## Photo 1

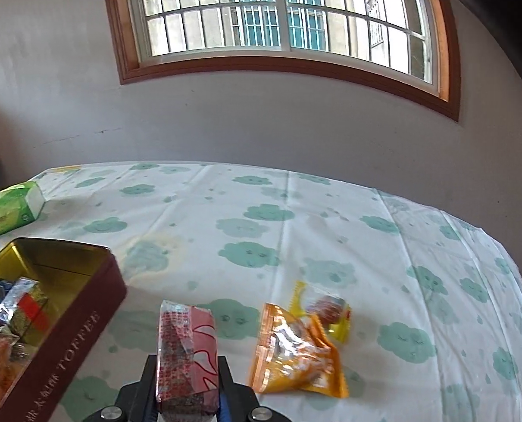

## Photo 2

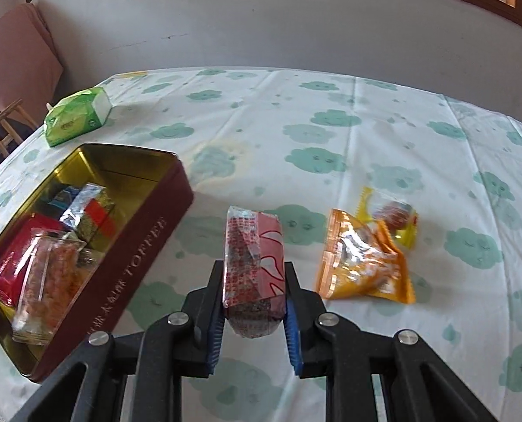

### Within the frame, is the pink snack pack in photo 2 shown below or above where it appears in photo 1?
above

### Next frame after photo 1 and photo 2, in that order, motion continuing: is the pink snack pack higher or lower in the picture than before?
higher

